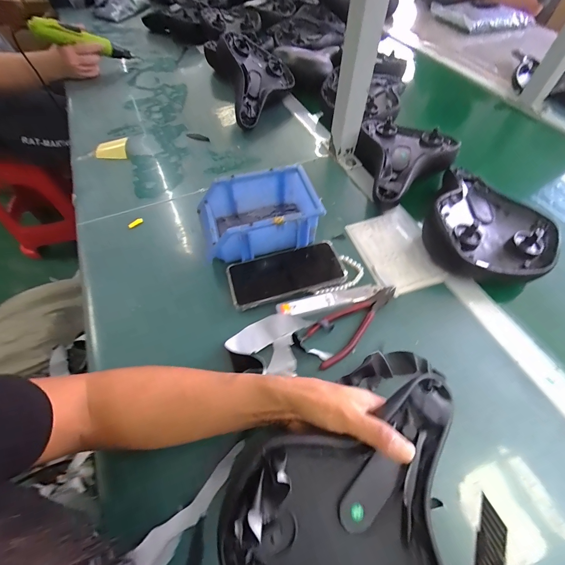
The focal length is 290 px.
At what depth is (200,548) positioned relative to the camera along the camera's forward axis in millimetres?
276

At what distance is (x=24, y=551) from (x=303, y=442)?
0.589ft

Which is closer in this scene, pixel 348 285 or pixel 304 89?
pixel 348 285

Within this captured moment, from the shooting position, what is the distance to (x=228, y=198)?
1.599ft

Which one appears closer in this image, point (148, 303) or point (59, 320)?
point (148, 303)

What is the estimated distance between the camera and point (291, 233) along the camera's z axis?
0.441 metres

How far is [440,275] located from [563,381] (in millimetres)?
189

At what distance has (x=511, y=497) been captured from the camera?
29.5 centimetres

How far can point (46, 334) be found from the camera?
0.824m

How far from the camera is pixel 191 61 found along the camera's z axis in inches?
39.59

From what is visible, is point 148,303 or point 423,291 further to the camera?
point 148,303

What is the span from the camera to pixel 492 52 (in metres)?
1.163

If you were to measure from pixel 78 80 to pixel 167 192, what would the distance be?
68.1 centimetres

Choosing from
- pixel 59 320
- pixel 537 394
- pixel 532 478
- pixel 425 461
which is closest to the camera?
pixel 425 461

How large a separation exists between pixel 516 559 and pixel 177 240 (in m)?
0.554

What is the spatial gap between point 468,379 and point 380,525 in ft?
0.693

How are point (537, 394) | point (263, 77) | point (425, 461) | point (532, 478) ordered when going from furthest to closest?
point (263, 77) > point (537, 394) > point (532, 478) > point (425, 461)

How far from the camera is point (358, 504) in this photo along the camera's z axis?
9.75 inches

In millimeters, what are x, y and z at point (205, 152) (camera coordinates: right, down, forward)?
(-165, -277, 629)

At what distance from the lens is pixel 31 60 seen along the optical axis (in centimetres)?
82.1

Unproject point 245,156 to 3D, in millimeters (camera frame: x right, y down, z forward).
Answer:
(-81, -276, 643)

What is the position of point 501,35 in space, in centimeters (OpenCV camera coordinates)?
(83.8, -94.6, 112.9)

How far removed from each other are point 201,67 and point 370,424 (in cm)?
110.0
